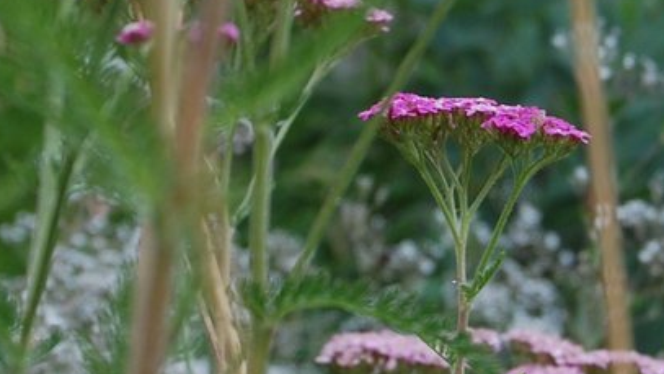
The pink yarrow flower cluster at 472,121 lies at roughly one hundred five centimetres from the camera.
